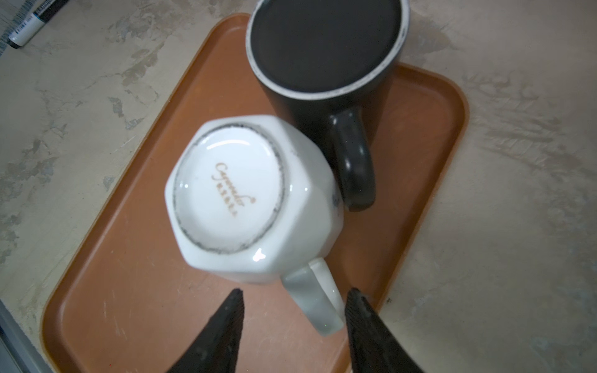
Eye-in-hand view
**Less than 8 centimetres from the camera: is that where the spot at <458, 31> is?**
no

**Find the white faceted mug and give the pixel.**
<246, 193>

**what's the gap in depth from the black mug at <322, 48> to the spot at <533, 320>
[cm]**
about 3.7 centimetres

